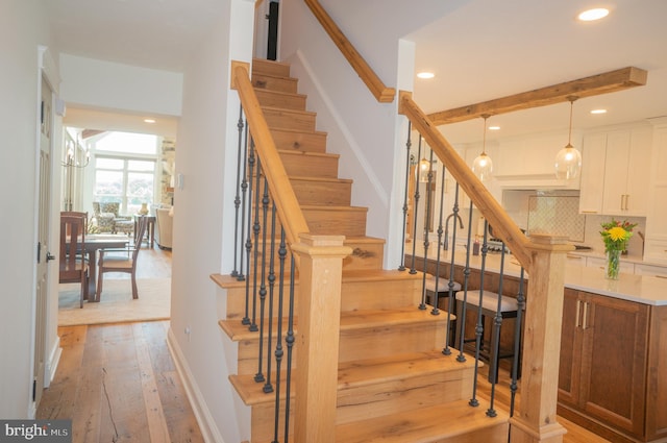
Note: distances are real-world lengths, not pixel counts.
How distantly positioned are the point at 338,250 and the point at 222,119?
145 centimetres

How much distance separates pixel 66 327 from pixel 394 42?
418 centimetres

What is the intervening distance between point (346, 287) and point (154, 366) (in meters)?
2.06

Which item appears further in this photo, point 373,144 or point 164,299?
point 164,299

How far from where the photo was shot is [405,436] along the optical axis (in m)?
1.90

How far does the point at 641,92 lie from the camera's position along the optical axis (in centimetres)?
390

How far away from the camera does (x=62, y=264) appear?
5246mm

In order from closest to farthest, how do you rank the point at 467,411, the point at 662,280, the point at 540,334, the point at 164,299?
the point at 540,334 < the point at 467,411 < the point at 662,280 < the point at 164,299

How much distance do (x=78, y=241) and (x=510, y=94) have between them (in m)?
5.19

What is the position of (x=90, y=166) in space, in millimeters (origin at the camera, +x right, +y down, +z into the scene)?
(-7394, -1678, 13680)

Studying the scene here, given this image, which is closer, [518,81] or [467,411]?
[467,411]

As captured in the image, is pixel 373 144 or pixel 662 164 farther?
pixel 662 164

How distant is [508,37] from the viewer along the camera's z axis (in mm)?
2758

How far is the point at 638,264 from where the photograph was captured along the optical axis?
502 centimetres

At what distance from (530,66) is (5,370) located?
11.8ft

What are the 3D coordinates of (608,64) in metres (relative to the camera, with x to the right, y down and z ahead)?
(1.93, -1.10, 3.16)

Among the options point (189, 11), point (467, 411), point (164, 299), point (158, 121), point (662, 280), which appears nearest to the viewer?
point (467, 411)

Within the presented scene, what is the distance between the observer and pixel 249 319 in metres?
2.20

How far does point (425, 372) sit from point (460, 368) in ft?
0.72

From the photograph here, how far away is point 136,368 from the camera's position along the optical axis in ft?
11.7

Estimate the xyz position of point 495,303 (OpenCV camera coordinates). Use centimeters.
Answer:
(121, 61, 336)

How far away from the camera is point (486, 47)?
2.95 metres

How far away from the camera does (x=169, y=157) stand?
1241 cm
